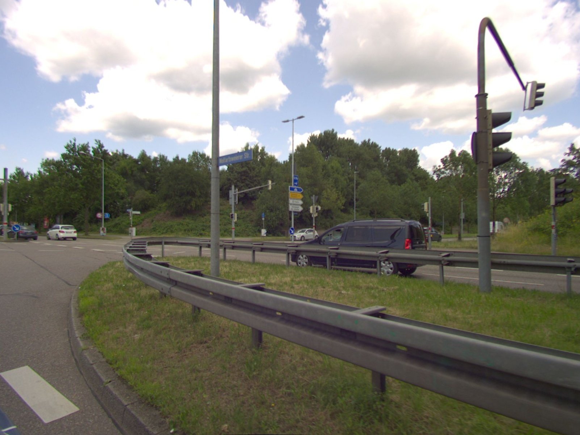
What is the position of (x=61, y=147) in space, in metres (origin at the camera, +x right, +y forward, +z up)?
(-29.86, 45.24, 8.88)

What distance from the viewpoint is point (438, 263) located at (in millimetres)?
7813

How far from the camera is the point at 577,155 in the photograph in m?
32.1

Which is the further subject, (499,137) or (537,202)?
(537,202)

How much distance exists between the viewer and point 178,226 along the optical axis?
167 ft

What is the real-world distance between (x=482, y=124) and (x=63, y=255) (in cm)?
1845

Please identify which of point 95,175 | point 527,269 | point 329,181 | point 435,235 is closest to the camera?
point 527,269

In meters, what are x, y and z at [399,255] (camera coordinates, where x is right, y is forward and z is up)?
(2.33, 7.95, -0.80)

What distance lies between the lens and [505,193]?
37.4 meters

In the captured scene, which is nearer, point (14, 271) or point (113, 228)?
point (14, 271)

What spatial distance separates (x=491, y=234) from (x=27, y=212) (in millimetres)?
80152

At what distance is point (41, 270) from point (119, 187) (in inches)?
1458

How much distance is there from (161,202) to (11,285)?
46.0 metres

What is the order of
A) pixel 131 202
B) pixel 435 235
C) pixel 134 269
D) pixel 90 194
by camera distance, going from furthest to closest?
pixel 131 202
pixel 90 194
pixel 435 235
pixel 134 269

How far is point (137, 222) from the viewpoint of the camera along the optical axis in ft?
183

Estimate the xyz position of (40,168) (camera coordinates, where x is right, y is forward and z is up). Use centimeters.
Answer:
(-4285, 5934, 814)

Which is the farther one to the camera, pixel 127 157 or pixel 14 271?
pixel 127 157

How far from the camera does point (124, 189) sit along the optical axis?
48.3 m

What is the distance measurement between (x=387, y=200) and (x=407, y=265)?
5256 cm

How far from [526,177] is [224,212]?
3927 centimetres

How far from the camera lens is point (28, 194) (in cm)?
5704

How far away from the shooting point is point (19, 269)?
11.7 meters

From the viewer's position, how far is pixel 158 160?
6933 cm
